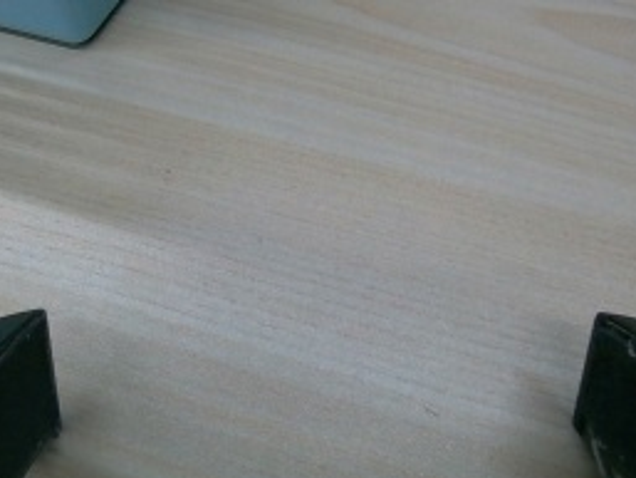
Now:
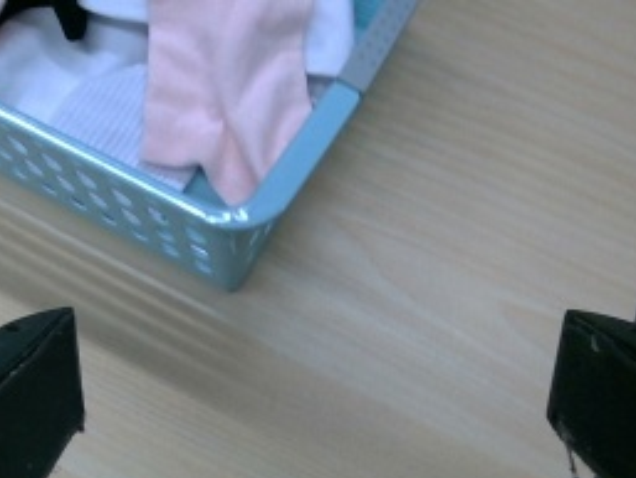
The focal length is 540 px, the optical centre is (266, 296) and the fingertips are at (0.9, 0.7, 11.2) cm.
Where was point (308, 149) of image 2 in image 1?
out of view
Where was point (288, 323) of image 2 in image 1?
[184, 75]
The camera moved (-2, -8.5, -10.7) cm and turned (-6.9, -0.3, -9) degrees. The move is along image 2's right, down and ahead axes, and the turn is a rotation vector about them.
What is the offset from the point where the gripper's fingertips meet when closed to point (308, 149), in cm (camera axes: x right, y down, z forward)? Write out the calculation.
Match in image 1: out of view, so can't triangulate
Depth ~ 16.4 cm
Right of the camera = (x - centre x) * depth / focal length = (308 - 266) * 16.4 / 540 = 1.3 cm
Down from the camera = (y - centre y) * depth / focal length = (149 - 296) * 16.4 / 540 = -4.5 cm
From the fingertips = (right, down, depth) - fingertips = (1.3, -4.5, 16.4) - (0.9, 0.7, 11.2) = (0.4, -5.2, 5.2) cm
Is that point where the fingertips would close? no
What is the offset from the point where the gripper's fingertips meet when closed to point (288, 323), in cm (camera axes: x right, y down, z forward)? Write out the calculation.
Match in image 1: (184, 75)
Lens distortion: small
With the camera's turn undone = (184, 75) rotated by (6.9, 0.3, 9) degrees = (225, -16)
Shift in y = -16 - 323 = -339 px
Pixels from centre = -16 - 296 = -312 px
Depth = (focal length * move down - pixels from centre * move ahead) / shift = (540 * (-8.5) - (-312) * (-10.7)) / (-339) = (-4590 - 3338.4) / (-339) = -7928.4 / (-339) = 23.4 cm
Right of the camera = (x - centre x) * depth / focal length = (288 - 266) * 23.4 / 540 = 1.0 cm
Down from the camera = (y - centre y) * depth / focal length = (323 - 296) * 23.4 / 540 = 1.2 cm
From the fingertips = (right, down, depth) - fingertips = (1.0, 1.2, 23.4) - (0.9, 0.7, 11.2) = (0.1, 0.5, 12.2) cm
Is that point where the fingertips would close? no
